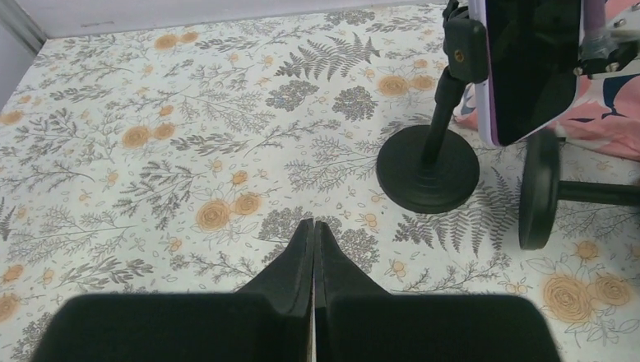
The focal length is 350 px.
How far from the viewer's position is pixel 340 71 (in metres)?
0.504

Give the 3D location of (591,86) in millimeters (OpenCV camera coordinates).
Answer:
(314, -109, 404)

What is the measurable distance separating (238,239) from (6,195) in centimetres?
33.0

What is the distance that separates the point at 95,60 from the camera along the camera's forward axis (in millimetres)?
587

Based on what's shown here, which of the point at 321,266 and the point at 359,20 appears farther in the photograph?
the point at 359,20

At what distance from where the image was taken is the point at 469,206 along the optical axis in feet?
1.231

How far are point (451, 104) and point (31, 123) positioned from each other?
1.915 ft

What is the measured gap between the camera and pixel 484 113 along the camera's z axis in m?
0.227

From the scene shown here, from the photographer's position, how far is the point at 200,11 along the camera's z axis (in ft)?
1.981

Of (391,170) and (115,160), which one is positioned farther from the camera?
(115,160)

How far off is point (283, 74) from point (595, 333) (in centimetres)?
46.3

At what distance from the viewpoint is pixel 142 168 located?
45.3 cm

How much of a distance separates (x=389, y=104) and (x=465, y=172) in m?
0.139

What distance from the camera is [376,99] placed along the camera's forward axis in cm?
47.0

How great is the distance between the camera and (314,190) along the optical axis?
0.408 metres

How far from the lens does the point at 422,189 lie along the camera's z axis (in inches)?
14.61

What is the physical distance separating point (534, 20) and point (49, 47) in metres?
0.746

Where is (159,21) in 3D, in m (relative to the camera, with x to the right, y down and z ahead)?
(-0.283, -0.280, 0.622)

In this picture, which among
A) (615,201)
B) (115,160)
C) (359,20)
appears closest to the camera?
(615,201)

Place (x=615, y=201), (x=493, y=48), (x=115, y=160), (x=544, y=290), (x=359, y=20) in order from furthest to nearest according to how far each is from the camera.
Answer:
1. (x=359, y=20)
2. (x=115, y=160)
3. (x=544, y=290)
4. (x=615, y=201)
5. (x=493, y=48)

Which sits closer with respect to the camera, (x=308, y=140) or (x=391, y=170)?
(x=391, y=170)

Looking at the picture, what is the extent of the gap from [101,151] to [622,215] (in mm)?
618

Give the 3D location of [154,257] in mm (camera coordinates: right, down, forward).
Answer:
(-182, 84, 386)
